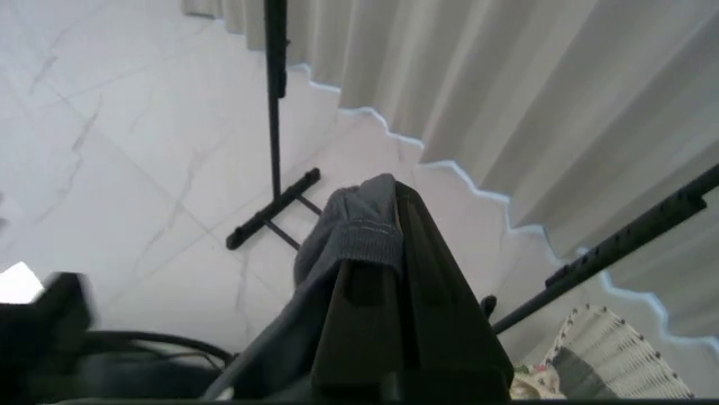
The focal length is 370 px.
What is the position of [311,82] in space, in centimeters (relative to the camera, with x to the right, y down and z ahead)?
(-19.6, -52.4, 158.4)

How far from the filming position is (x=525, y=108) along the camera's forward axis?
1.070 m

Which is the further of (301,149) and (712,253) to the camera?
(301,149)

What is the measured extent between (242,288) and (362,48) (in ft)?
3.038

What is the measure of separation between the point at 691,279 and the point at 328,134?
127.0 cm

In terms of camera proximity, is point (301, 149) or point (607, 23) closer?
point (607, 23)

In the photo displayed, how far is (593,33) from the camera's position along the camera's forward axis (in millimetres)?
865

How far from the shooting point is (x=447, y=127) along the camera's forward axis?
128.5 cm

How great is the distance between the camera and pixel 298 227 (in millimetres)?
1180

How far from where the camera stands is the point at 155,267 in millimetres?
1023

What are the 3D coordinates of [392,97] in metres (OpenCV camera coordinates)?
(0.139, -0.404, 1.392)

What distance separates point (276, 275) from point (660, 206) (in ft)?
2.965

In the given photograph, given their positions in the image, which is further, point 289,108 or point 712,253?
point 289,108

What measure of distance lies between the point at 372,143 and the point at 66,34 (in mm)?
1368

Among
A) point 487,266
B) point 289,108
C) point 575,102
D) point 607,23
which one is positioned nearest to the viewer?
point 607,23

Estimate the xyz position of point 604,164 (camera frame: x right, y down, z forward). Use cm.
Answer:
(69.9, -10.6, 100.6)

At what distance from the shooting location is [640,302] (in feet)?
3.960

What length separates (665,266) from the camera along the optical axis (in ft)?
3.496

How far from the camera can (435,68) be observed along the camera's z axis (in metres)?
1.206

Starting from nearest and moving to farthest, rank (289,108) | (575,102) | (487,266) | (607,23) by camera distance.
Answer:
(607,23) → (575,102) → (487,266) → (289,108)

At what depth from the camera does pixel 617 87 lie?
0.892 meters

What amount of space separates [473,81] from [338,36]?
579mm

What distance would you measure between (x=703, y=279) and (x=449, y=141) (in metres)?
0.854
